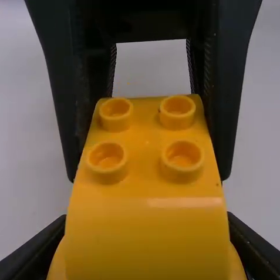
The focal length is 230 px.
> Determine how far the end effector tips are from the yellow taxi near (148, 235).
2.0 in
